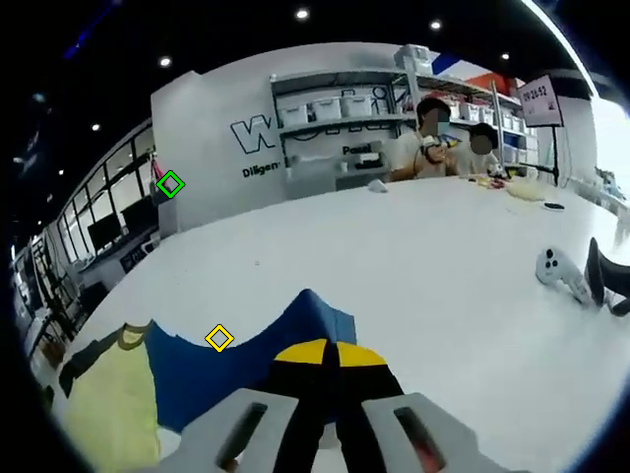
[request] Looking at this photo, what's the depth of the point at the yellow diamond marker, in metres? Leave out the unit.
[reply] 0.25
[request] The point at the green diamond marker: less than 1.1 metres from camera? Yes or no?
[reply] no
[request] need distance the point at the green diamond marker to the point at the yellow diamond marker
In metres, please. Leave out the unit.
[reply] 2.81
